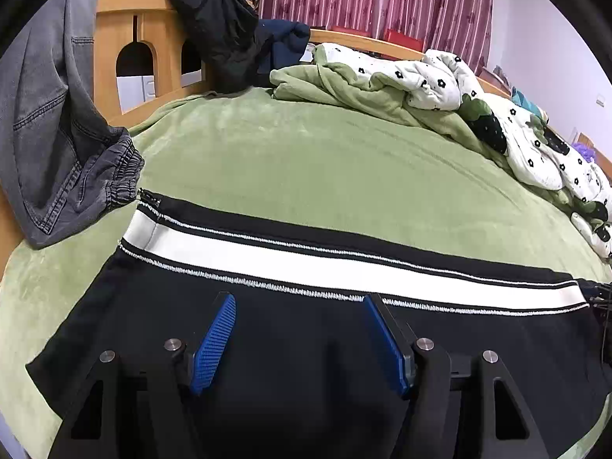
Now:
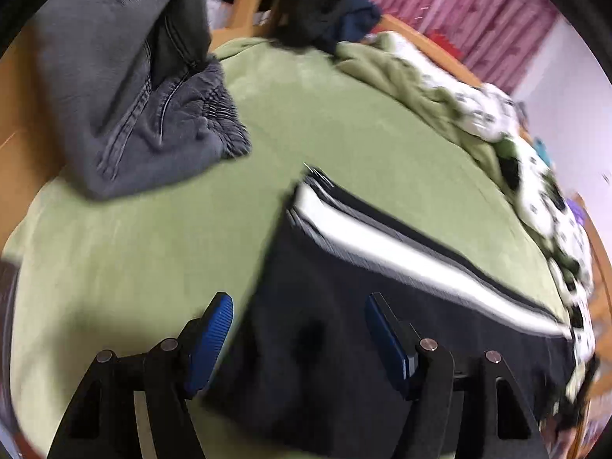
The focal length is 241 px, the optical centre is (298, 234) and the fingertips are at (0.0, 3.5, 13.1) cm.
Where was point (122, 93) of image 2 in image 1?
[55, 177]
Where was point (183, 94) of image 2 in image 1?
[97, 166]
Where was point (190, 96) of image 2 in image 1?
[102, 167]
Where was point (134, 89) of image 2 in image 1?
[64, 172]
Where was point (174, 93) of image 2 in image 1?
[92, 167]
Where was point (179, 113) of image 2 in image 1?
[98, 181]
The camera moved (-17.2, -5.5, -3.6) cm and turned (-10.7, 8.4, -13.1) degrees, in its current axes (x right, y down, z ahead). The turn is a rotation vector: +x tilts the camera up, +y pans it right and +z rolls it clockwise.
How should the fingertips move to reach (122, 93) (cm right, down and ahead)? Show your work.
In image 1: (55, 177)
Lens distortion: too large to triangulate
Estimated depth ≈ 16.1 cm
Right of the camera ≈ -17.7 cm
Down from the camera ≈ -14.2 cm
From the fingertips = (right, down, depth) - fingertips = (-17.7, -14.2, 16.1) - (0.0, 3.5, 13.1) = (-17.7, -17.7, 3.0) cm
Is that point where the fingertips would close? no
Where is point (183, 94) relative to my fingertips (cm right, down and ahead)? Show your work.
In image 1: (97, 166)
Lens distortion: too large to triangulate
Estimated depth ≈ 22.6 cm
Right of the camera ≈ -13.6 cm
Down from the camera ≈ -16.5 cm
From the fingertips = (right, down, depth) - fingertips = (-13.6, -16.5, 22.6) - (0.0, 3.5, 13.1) = (-13.6, -20.0, 9.5) cm
Is that point where the fingertips would close? no
